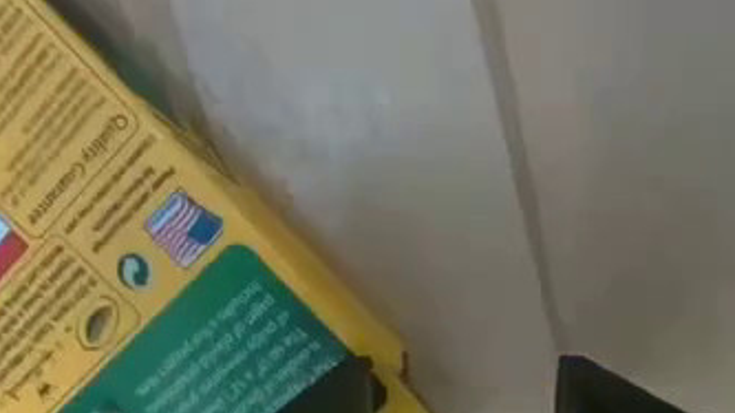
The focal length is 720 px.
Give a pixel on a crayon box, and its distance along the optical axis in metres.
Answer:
(47,334), 0.107 metres

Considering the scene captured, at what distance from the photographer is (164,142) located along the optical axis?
10.2 cm

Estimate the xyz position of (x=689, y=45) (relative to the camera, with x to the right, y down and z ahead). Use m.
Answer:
(0.043, -0.022, 0.096)

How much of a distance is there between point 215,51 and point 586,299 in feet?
0.216

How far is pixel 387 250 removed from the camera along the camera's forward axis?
10.9 cm

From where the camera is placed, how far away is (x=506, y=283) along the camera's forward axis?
10.6 centimetres

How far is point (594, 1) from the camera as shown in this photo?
97 millimetres

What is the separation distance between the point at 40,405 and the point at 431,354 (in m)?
0.060

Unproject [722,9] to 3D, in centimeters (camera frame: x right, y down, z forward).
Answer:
(4.7, -2.6, 9.4)

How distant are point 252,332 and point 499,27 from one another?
0.180 ft

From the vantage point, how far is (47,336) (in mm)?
107

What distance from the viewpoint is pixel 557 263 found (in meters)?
0.105

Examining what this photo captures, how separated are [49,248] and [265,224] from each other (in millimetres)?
31

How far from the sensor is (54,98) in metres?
0.104

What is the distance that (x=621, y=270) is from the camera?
0.103 metres
